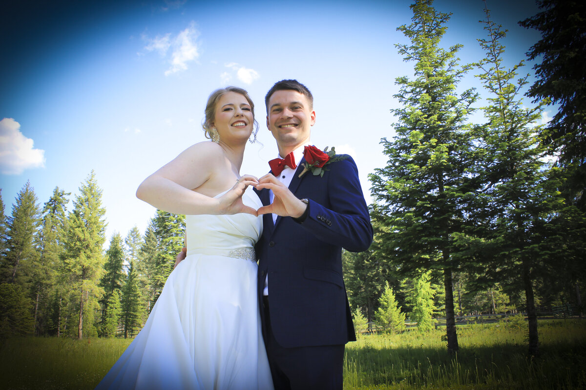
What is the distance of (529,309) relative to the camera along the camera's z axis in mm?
10438

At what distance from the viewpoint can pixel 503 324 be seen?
17734mm

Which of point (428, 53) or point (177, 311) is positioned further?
point (428, 53)

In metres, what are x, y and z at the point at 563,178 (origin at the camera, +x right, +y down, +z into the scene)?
(8.52, -0.51, 9.70)

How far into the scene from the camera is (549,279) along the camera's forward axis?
10.1 metres

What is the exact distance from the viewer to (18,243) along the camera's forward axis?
18.3 meters

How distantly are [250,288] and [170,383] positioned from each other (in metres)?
0.72

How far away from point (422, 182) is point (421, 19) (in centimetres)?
730

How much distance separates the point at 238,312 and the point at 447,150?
37.0 ft

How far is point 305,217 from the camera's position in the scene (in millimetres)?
1620

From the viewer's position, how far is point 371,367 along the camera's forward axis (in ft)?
35.2

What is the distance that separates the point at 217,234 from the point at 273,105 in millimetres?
1165

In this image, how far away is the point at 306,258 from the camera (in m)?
2.02

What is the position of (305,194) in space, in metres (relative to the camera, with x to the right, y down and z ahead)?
(0.09, -0.01, 2.21)

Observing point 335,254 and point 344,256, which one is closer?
point 335,254

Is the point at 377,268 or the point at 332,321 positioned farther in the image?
the point at 377,268

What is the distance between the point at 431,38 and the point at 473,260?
929 centimetres

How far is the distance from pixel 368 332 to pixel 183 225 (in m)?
17.0

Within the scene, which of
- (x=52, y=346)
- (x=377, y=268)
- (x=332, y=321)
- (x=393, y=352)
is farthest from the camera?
(x=377, y=268)

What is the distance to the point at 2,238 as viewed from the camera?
1641 cm

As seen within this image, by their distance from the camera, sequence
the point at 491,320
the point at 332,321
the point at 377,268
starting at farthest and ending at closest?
the point at 377,268 → the point at 491,320 → the point at 332,321

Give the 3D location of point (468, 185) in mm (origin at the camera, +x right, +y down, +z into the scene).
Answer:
(6553, -355, 11500)

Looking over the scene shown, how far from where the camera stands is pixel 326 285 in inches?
78.8
